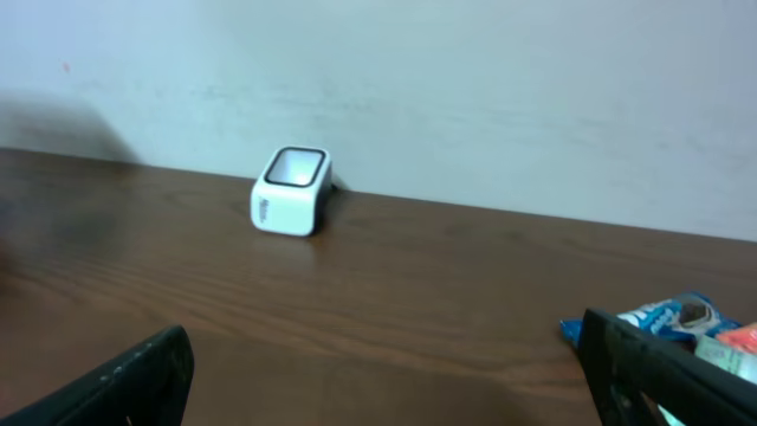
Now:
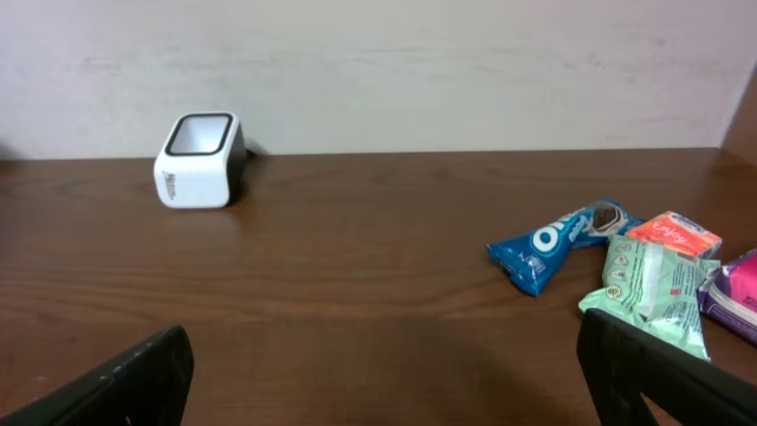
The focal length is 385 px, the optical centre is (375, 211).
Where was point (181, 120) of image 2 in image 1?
[280, 151]
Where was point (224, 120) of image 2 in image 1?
[317, 156]
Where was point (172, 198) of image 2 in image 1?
[262, 221]
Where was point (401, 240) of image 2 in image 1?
[471, 299]
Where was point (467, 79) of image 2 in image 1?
[554, 146]
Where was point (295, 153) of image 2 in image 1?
[373, 192]
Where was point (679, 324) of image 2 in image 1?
out of view
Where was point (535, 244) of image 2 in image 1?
hidden
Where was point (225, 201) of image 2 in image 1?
[308, 232]
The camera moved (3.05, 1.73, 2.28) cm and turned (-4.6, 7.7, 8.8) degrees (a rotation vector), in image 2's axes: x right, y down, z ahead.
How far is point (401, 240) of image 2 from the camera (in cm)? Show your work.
Match in image 1: (471, 299)
Lens distortion: small
Without the rotation = (471, 299) rotated by (4.6, -7.7, -8.8) degrees = (426, 254)
Parallax in x = 426 - 401 = 25 px
Pixels from centre = 426 - 375 = 51 px
Depth = (focal length · move right - pixels from centre · move ahead) / parallax = (385 · 3.05 - 51 · 2.28) / 25 = (1174.25 - 116.28) / 25 = 1057.97 / 25 = 42.3 cm
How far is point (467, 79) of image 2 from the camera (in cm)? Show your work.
Match in image 1: (554, 146)
Lens distortion: small
Without the rotation = (554, 146) rotated by (4.6, -7.7, -8.8) degrees = (484, 96)
Parallax in x = 484 - 467 = 17 px
Pixels from centre = 484 - 375 = 109 px
Depth = (focal length · move right - pixels from centre · move ahead) / parallax = (385 · 3.05 - 109 · 2.28) / 17 = (1174.25 - 248.52) / 17 = 925.73 / 17 = 54.5 cm
